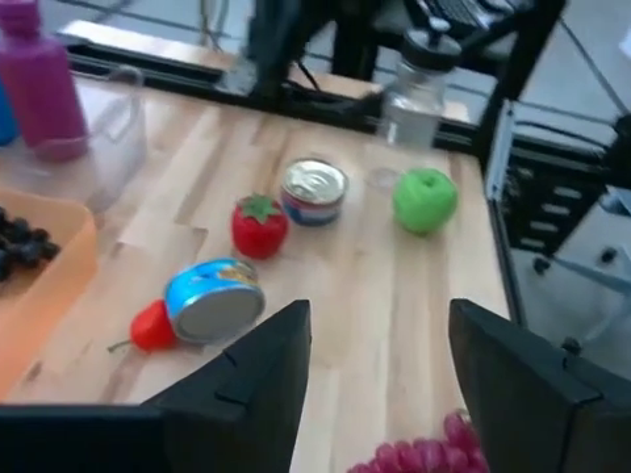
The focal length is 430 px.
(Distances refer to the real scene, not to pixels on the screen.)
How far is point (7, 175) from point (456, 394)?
56.6 cm

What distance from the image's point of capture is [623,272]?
170.3cm

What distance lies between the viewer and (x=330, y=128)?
69.9cm

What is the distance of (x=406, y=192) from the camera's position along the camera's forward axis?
51.8 cm

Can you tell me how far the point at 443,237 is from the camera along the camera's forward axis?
0.555 meters

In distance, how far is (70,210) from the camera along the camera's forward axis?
16.70 inches

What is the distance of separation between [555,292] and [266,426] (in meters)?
1.892

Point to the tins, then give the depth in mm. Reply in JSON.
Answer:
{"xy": [216, 305], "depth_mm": 365}

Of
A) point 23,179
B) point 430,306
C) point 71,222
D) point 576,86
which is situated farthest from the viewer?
point 576,86

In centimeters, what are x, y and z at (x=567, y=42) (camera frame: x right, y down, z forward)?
(241.1, -185.9, 390.3)

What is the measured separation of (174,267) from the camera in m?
0.467

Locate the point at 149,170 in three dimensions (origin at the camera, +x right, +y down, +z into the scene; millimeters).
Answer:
(-216, -86, 570)

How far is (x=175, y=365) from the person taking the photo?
1.283ft

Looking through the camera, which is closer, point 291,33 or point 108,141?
point 291,33

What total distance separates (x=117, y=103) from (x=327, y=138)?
0.322 m

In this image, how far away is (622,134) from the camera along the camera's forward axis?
0.659m

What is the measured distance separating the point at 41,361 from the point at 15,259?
0.105 m

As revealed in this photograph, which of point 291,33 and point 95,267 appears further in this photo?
point 95,267

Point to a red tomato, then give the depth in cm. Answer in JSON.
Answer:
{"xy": [259, 225], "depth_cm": 44.9}
